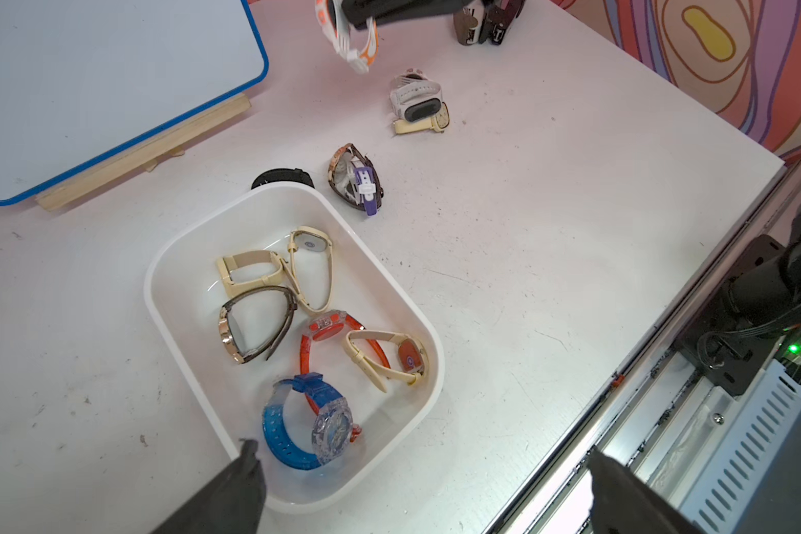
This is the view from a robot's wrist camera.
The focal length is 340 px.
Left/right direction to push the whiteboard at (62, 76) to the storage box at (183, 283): right.
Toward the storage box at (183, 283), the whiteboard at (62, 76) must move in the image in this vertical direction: down.
